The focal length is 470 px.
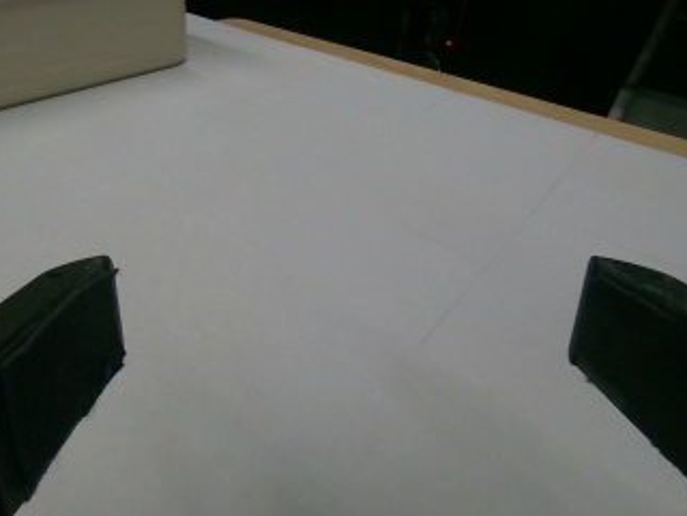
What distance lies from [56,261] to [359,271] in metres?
0.14

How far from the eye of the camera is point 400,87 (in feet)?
1.41

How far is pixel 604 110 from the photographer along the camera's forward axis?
149.3 cm

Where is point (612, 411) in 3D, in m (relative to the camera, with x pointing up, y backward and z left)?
(-0.056, -0.176, -0.097)

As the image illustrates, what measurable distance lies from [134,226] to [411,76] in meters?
0.36

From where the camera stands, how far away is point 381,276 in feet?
0.73

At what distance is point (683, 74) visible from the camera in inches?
53.65

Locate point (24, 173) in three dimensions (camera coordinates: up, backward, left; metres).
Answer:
(0.051, -0.265, 0.192)

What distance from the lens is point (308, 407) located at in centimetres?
16.3

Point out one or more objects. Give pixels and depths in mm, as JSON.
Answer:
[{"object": "bin", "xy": [13, 41], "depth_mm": 311}]

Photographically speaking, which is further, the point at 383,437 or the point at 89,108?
the point at 89,108

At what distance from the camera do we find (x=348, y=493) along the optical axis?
5.57 inches

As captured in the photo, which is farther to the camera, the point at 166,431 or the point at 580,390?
the point at 580,390

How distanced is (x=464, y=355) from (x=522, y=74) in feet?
5.38

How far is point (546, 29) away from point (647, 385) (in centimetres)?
168.3

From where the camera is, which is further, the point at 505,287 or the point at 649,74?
the point at 649,74

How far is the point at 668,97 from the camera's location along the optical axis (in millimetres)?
1407

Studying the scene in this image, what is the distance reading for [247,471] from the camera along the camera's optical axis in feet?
0.47
